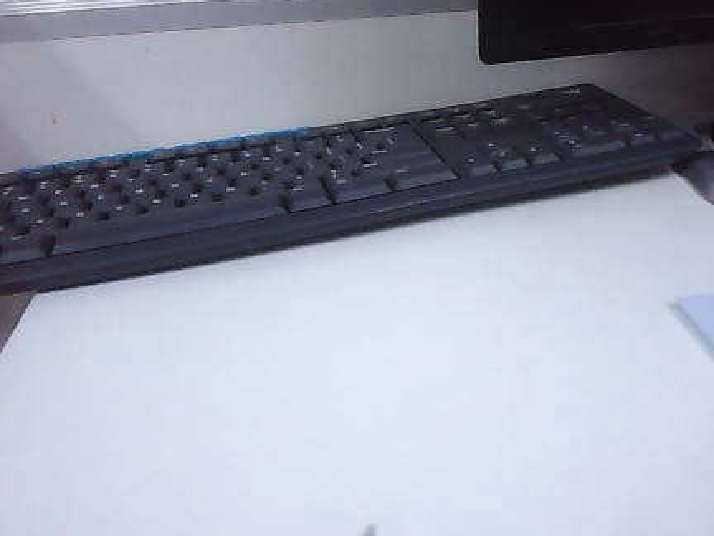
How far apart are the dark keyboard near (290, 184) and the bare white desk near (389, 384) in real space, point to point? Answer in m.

Approximately 0.161 metres.

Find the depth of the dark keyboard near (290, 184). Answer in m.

Approximately 0.415 metres.

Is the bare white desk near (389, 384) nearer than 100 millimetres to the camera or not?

No.

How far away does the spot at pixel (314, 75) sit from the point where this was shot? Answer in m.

Approximately 0.562 metres.

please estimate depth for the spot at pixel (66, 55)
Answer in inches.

Approximately 21.7 inches.

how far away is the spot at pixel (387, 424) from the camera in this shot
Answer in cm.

Approximately 27.1 centimetres.

